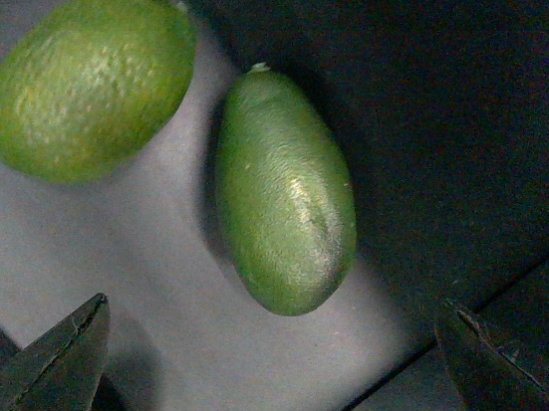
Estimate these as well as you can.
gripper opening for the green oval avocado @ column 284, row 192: 5.1 cm
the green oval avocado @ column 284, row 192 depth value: 13.7 cm
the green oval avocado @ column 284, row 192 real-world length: 9.8 cm
